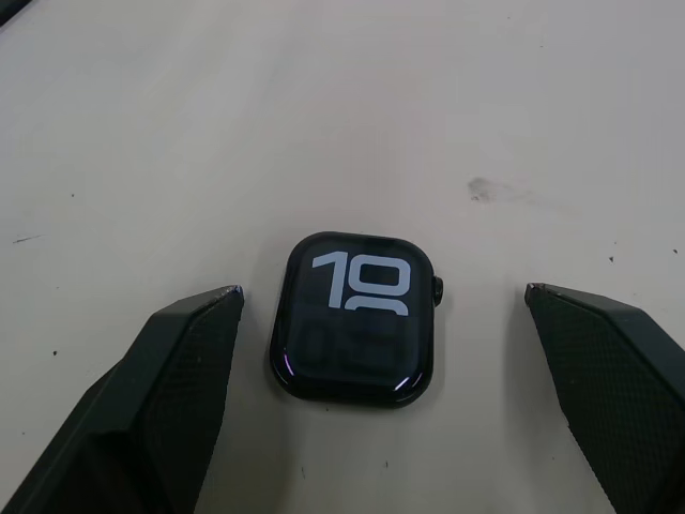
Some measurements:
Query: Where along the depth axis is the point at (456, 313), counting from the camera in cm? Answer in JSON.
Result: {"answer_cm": 9.7}
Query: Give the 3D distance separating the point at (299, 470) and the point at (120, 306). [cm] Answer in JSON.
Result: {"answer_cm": 5.5}
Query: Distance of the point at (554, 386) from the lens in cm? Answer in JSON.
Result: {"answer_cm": 8.7}
